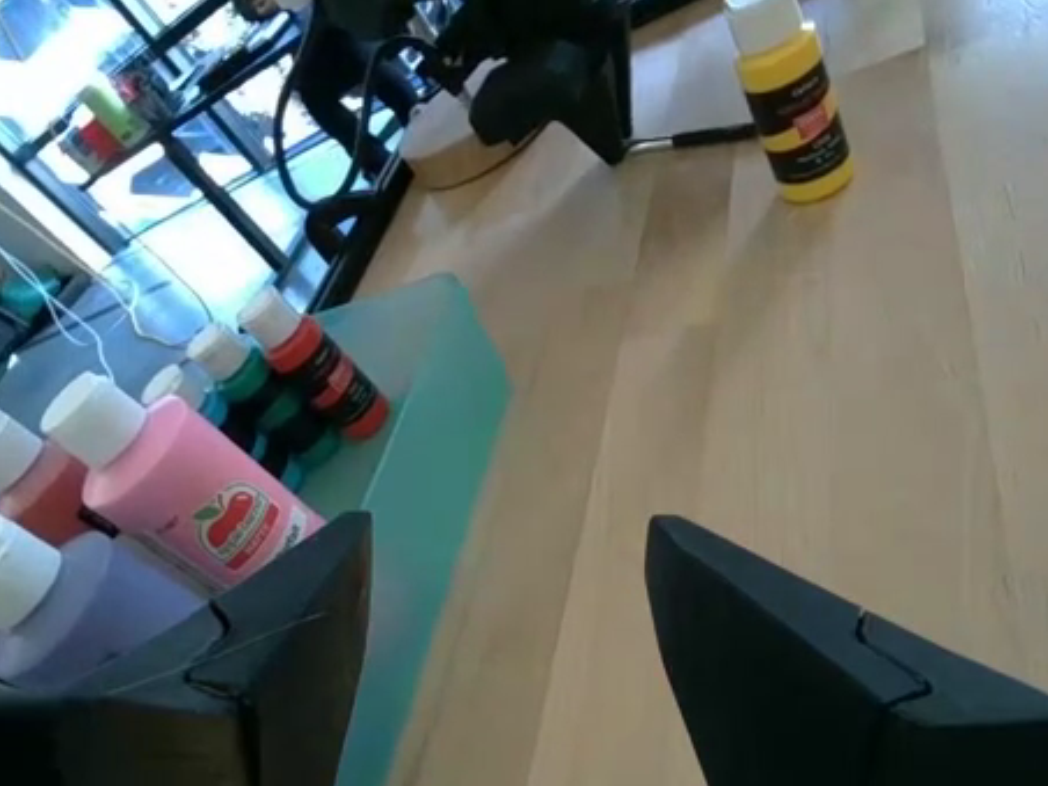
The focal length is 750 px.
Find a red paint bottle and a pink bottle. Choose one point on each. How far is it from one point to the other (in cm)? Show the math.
Red paint bottle: pixel (309, 360), depth ≈ 40.7 cm
Pink bottle: pixel (177, 488), depth ≈ 25.7 cm
Difference across the image ≈ 5.8 cm
Depth difference = 40.7 - 25.7 = 15.0 cm
Distance = sqrt(difference across the image^2 + depth difference^2) = sqrt(5.8^2 + 15.0^2) = 16.1 cm
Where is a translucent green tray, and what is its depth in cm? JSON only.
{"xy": [409, 476], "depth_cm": 31.2}
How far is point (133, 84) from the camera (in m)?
2.313
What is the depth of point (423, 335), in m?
0.395
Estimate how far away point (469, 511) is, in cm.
34.7
